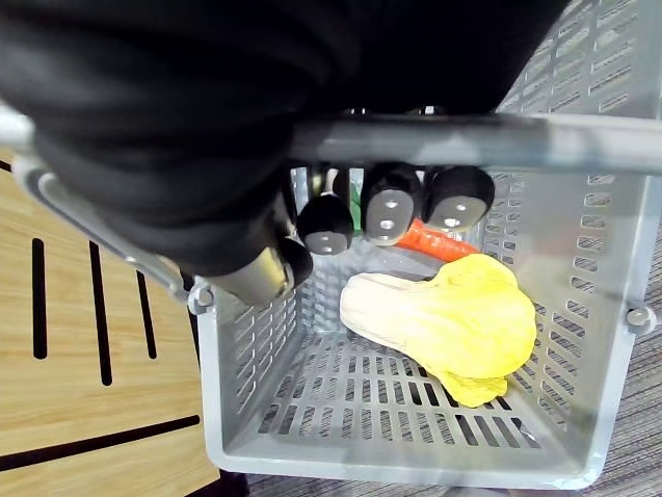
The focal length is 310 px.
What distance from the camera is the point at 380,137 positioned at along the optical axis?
0.247 feet

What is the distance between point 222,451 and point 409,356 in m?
0.197

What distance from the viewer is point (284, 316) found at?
0.322 m

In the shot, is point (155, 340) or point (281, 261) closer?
point (281, 261)

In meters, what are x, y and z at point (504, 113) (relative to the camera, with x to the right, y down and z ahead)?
(0.040, -0.031, 0.074)

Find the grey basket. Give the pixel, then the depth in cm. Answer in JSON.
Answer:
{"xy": [579, 310], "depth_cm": 23.0}

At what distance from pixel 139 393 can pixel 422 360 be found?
0.577 m

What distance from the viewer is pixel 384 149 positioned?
76mm

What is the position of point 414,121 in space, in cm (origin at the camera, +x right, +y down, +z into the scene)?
(1.9, -2.9, 7.5)

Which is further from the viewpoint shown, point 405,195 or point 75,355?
point 75,355

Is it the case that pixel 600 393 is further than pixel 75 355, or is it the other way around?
pixel 75 355

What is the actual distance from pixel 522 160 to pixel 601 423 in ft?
0.762

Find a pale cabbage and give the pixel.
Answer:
(445, 320)

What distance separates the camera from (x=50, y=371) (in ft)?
1.542

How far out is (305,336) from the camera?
0.379 m

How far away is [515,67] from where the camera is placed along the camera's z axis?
6.9cm

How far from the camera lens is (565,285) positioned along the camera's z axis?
24.5 centimetres

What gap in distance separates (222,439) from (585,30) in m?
0.369

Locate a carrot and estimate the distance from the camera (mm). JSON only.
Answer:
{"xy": [441, 242], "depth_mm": 354}

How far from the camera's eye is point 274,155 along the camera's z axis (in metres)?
0.063
